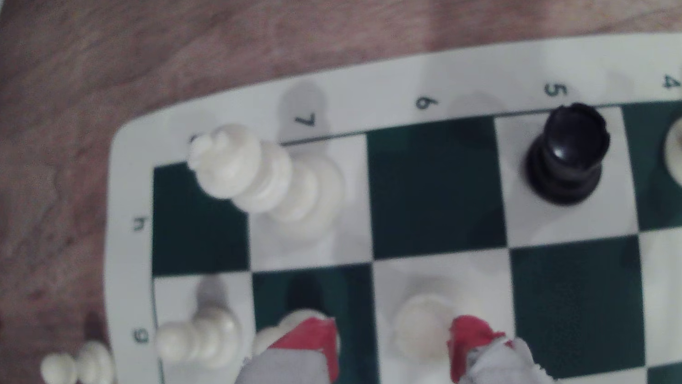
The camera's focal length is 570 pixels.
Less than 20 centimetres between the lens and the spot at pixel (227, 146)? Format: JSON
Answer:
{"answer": true}
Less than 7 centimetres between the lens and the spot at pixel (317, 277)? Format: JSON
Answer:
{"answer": false}
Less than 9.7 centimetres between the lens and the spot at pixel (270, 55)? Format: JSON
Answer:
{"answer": false}
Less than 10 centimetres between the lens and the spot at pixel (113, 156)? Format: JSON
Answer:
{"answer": false}
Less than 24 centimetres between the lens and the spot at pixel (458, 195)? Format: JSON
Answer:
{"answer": true}
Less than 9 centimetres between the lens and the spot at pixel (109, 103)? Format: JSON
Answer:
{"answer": false}
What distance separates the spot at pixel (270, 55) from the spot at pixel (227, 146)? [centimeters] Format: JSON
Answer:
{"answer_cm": 7.8}
